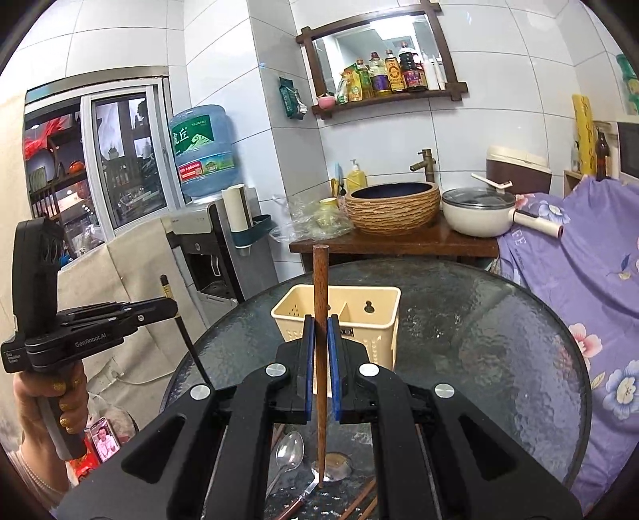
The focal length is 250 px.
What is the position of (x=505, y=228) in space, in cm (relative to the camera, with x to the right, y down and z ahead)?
(59.9, -9.5, 62.2)

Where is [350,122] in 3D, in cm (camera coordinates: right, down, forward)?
(15.7, -68.7, 111.2)

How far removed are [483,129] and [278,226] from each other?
106.1 cm

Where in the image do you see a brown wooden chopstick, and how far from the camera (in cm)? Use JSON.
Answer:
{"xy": [320, 304], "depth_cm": 12.1}

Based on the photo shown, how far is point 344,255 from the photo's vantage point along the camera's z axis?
1047 millimetres

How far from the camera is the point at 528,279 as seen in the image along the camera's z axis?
0.522 metres

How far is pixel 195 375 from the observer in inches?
15.79

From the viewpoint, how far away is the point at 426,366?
13.13 inches

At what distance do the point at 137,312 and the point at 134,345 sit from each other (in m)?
1.017

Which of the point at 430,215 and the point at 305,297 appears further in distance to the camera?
the point at 430,215

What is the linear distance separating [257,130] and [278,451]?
41.65 inches

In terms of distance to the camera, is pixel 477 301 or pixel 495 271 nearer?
pixel 477 301

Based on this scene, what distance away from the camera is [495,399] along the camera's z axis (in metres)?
0.233

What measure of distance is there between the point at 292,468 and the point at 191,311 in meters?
1.093

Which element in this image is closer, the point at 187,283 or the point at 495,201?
the point at 495,201

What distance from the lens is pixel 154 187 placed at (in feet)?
3.215

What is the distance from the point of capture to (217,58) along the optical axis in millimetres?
814

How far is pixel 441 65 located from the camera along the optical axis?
29.83 inches
